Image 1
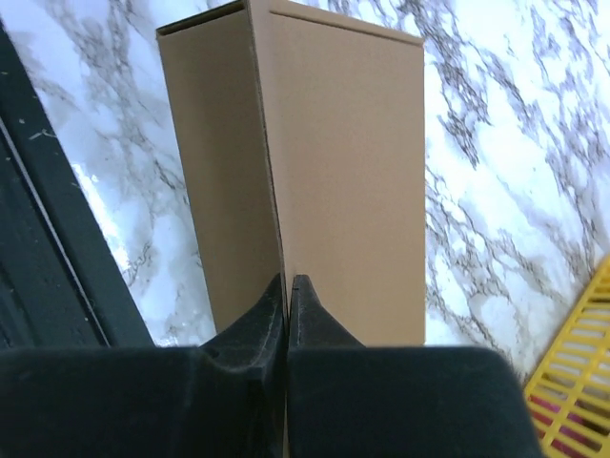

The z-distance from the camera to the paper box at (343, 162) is 0.194 metres.
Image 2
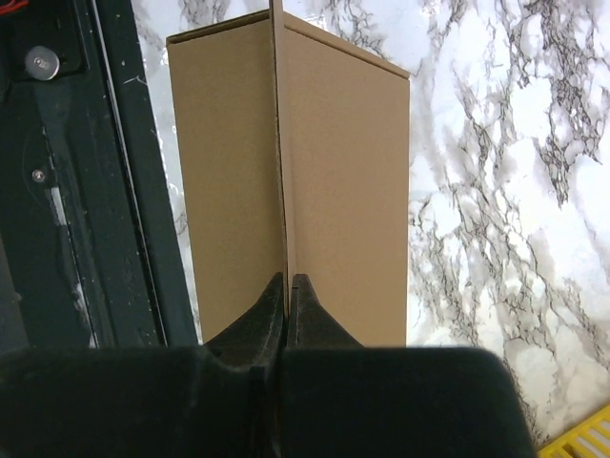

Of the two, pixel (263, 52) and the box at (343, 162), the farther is the box at (343, 162).
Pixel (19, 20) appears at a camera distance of 0.333 metres.
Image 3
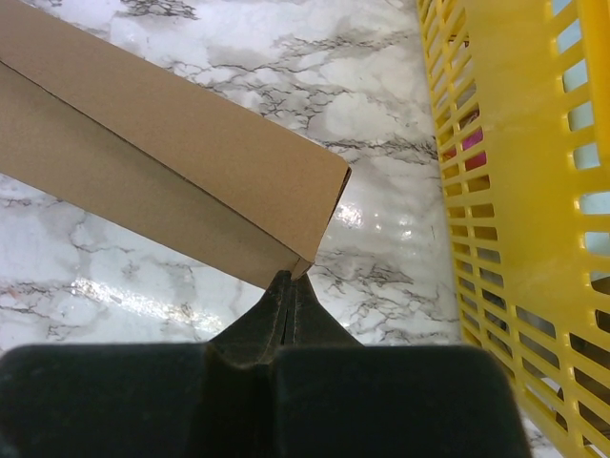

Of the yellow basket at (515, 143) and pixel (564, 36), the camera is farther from the yellow basket at (515, 143).
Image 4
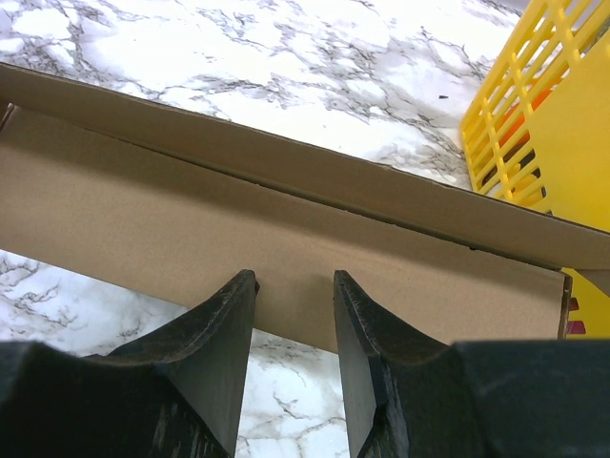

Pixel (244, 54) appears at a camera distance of 0.399 metres.
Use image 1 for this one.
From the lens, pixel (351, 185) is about 0.202 metres away.
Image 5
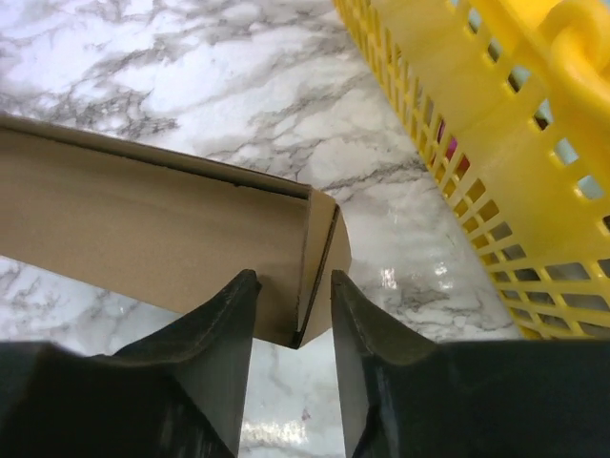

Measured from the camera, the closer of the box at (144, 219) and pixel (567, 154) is pixel (567, 154).
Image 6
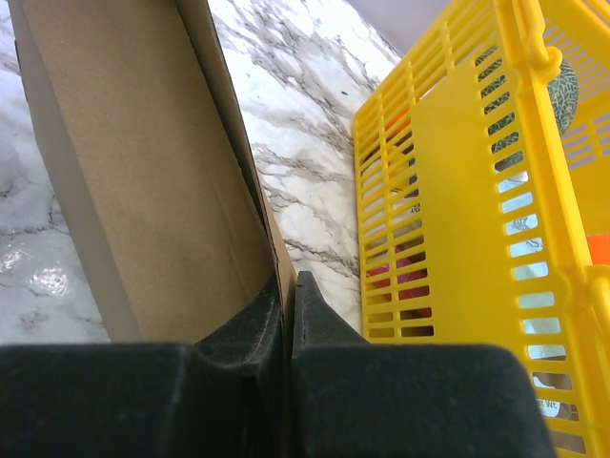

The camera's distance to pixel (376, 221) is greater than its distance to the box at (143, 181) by 0.249 metres.
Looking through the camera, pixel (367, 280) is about 0.392 metres away.
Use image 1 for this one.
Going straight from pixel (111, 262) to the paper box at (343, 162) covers 0.242 metres.
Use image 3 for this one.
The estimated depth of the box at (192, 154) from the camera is 0.156 metres.
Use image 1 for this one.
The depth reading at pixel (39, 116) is 0.318 metres.
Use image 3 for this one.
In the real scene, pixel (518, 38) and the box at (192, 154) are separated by 0.159 metres, point to point.
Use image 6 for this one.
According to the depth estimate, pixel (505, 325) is 0.242 metres from the camera.
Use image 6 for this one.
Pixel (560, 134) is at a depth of 0.345 metres.
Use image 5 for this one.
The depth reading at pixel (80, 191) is 0.191 metres.
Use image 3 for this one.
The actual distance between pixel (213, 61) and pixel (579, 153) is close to 0.295 metres.
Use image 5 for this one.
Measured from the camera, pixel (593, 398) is 0.031 metres away.
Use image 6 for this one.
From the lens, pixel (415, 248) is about 0.332 metres away.
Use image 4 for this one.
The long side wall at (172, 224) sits 0.157 metres from the camera.
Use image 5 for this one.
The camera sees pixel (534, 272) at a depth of 0.215 metres.
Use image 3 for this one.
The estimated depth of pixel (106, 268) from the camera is 0.331 metres.
